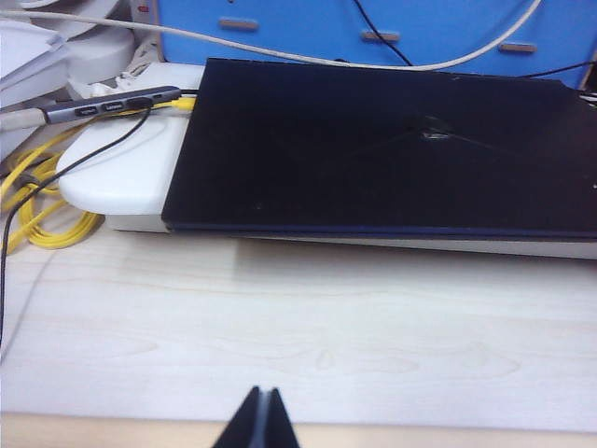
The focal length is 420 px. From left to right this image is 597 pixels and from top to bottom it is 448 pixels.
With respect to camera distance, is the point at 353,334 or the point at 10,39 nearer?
the point at 353,334

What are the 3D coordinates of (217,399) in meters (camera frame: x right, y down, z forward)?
(-0.047, 0.092, 0.225)

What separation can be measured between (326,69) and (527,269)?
0.246 meters

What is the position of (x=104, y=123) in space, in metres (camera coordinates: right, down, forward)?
(-0.160, -0.080, 0.337)

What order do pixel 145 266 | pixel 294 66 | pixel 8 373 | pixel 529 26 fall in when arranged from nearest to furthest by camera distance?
pixel 8 373 → pixel 145 266 → pixel 294 66 → pixel 529 26

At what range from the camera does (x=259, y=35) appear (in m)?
0.459

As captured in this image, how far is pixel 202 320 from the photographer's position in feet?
0.857

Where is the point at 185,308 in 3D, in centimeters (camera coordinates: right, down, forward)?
(-7.6, 5.2, 26.7)

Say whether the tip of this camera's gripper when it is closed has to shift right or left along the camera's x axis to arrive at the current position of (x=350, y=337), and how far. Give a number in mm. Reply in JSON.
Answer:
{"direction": "right", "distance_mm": 36}

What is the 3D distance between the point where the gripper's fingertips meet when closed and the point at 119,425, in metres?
0.149

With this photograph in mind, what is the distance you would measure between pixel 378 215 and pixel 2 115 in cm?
26.8

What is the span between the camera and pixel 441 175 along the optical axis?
0.893ft

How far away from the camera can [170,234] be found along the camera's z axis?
0.315m

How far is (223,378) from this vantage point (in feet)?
0.767

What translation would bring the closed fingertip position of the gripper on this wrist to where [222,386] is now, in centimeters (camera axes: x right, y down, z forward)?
(-3.6, 5.0, 13.5)

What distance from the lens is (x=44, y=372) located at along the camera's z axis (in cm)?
22.9

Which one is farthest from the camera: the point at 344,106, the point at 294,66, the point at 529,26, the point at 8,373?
the point at 529,26

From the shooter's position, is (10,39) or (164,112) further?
(10,39)

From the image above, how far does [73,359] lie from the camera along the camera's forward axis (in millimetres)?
237

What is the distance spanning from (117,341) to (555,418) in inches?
9.77

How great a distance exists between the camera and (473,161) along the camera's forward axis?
11.33 inches

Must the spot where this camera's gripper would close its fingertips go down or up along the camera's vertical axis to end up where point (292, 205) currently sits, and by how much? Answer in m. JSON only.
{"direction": "up", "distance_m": 0.049}

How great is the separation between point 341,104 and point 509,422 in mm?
249

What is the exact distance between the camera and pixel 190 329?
256 millimetres

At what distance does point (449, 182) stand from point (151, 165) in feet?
0.658

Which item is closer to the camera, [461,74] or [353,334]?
[353,334]

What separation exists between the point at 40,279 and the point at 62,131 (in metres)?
0.138
